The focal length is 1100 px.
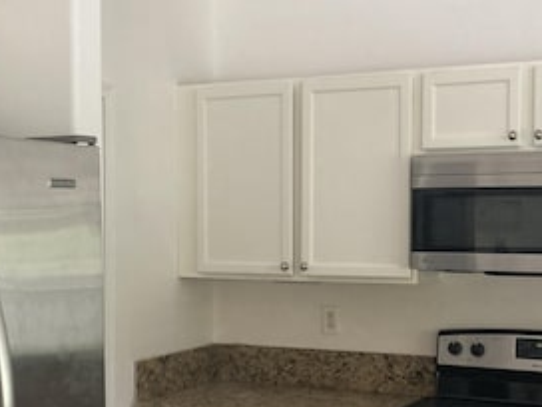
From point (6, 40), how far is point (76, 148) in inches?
22.1

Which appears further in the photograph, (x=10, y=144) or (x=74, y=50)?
(x=74, y=50)

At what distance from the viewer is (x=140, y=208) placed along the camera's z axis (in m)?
3.95

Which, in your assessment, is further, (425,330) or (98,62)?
(425,330)

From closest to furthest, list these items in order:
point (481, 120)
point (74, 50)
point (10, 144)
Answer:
point (10, 144), point (74, 50), point (481, 120)

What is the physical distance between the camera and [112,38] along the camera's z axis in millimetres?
3795

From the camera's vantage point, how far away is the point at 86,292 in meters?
2.28

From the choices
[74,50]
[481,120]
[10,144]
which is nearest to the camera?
[10,144]

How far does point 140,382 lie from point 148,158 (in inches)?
31.8

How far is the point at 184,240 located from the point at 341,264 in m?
0.65

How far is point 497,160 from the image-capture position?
3583mm

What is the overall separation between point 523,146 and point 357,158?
57cm

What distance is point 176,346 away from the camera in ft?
13.8

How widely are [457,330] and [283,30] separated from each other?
133cm

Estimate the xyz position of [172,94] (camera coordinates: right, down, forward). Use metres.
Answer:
(-0.37, -0.41, 4.15)

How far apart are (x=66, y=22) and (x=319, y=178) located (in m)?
1.45

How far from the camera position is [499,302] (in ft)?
13.0

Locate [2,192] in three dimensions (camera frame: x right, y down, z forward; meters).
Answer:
(-0.50, -0.02, 2.05)

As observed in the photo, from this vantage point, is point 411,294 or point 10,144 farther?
point 411,294

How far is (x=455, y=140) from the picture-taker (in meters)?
3.66

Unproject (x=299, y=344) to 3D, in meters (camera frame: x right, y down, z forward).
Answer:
(0.11, 0.55, 4.33)

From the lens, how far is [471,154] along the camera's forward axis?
12.0ft

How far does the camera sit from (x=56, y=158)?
2.22 m
